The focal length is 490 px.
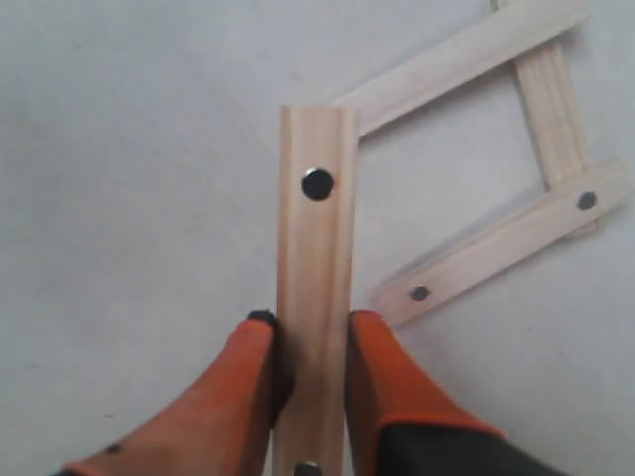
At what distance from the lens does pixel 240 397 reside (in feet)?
0.253

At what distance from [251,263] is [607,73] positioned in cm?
16.5

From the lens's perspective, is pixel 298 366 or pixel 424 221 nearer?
pixel 298 366

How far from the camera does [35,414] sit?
0.698ft

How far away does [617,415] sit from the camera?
24.1 centimetres

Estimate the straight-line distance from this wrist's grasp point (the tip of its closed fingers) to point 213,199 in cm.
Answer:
9.5

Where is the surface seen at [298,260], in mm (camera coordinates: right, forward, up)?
(-4, 105, -9)

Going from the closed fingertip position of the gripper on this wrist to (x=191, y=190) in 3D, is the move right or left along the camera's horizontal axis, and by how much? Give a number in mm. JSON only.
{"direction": "left", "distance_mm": 49}

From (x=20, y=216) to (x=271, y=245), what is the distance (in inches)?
3.84

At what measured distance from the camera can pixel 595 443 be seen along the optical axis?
0.244 m

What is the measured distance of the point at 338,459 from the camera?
0.061 meters

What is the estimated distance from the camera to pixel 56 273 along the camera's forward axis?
198mm

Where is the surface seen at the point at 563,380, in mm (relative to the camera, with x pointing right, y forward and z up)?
(116, 233, -77)

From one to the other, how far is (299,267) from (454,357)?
148 millimetres

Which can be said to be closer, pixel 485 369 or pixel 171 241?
pixel 171 241

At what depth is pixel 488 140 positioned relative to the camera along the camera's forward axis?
0.201 meters

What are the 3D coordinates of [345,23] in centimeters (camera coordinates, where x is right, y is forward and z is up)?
(1.1, 18.5, 7.3)

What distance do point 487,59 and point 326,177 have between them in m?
0.113

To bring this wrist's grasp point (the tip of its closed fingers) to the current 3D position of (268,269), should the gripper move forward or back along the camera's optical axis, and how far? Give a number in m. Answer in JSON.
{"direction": "forward", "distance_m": 0.085}

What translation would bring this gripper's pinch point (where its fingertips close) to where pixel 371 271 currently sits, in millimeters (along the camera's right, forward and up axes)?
(24, 88, 9)

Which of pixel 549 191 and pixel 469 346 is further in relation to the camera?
pixel 469 346

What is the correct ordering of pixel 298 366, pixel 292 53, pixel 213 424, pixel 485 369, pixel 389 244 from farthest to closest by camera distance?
1. pixel 485 369
2. pixel 389 244
3. pixel 292 53
4. pixel 298 366
5. pixel 213 424

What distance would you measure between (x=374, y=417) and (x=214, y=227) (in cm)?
13.7

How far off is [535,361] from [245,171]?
0.523ft

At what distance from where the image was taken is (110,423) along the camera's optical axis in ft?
0.712

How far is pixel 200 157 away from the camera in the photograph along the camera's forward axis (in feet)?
0.631

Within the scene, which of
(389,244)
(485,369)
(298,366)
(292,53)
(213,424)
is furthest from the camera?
(485,369)
